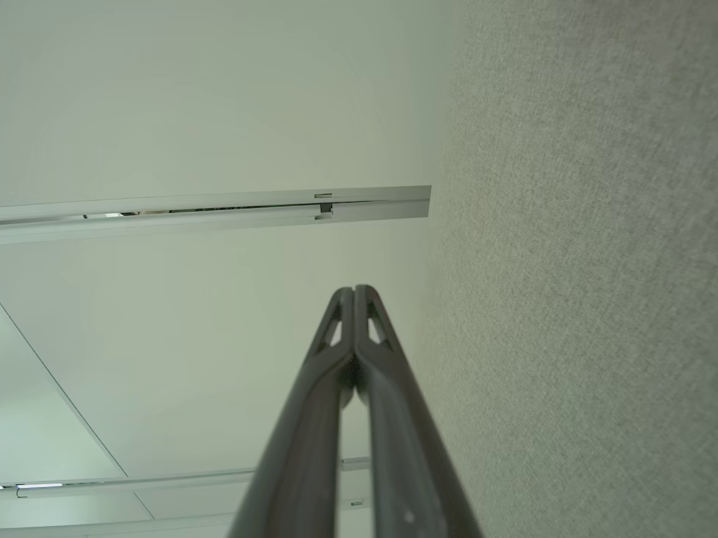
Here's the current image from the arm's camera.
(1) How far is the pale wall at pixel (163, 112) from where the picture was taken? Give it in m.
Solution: 0.617 m
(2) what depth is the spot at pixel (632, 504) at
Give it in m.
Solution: 0.155 m
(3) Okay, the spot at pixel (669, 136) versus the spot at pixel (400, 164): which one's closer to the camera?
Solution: The spot at pixel (669, 136)
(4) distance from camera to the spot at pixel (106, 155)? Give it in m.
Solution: 0.644 m
